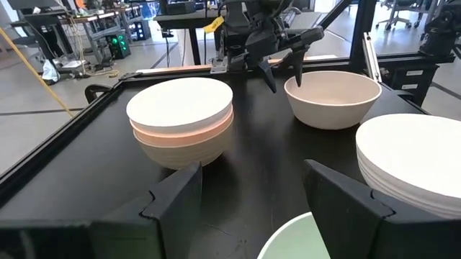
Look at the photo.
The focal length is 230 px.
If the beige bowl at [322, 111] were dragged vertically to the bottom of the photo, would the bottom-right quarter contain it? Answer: yes
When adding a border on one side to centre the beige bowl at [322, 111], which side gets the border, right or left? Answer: right
